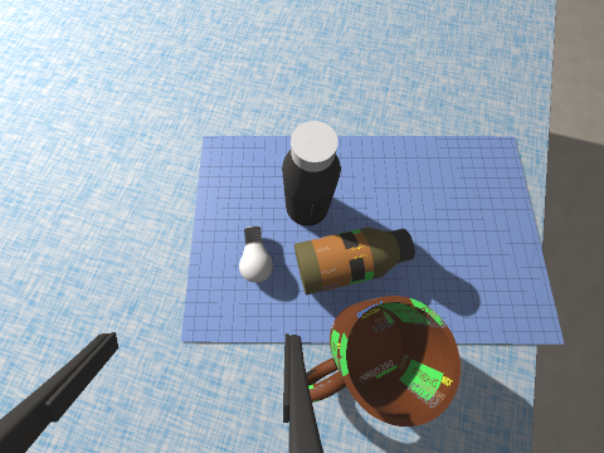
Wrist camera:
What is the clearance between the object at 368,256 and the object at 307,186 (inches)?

Approximately 0.8 inches.

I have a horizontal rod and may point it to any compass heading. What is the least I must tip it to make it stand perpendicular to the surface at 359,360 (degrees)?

Approximately 90°.

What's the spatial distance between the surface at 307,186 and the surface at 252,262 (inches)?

Approximately 3.4 inches.

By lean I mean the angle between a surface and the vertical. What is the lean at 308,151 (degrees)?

Approximately 90°.

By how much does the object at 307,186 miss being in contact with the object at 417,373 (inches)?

Approximately 3.2 inches.

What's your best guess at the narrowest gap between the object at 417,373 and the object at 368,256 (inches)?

Approximately 0.6 inches.

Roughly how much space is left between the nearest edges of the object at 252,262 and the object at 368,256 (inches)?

Approximately 0.9 inches.

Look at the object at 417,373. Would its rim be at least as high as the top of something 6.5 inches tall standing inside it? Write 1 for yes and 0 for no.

0

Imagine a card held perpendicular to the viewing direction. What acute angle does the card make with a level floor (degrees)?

Approximately 16°.

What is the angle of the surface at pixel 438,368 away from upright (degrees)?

Approximately 1°.

